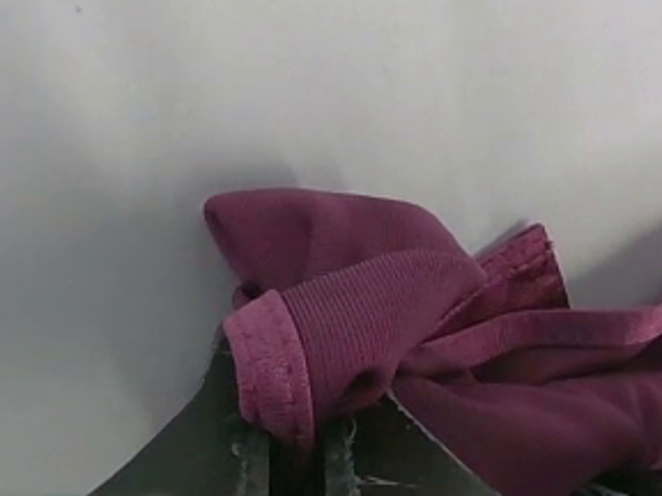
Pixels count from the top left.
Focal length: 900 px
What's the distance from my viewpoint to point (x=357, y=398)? 10.8 centimeters
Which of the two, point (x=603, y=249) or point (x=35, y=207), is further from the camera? point (x=603, y=249)
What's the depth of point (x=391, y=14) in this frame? 16.1 centimeters
